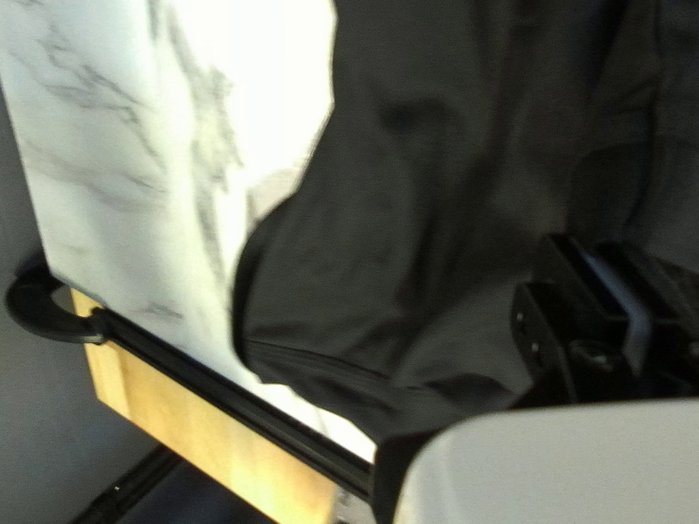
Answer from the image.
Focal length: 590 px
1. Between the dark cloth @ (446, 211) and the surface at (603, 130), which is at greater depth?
the dark cloth @ (446, 211)
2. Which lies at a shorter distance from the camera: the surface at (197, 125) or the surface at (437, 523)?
the surface at (437, 523)
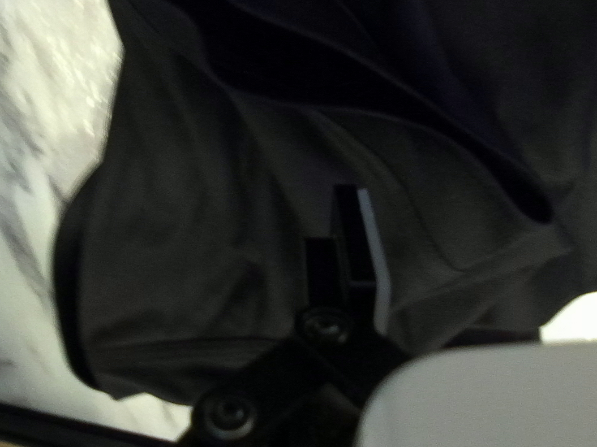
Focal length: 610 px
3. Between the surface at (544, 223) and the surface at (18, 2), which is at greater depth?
the surface at (18, 2)
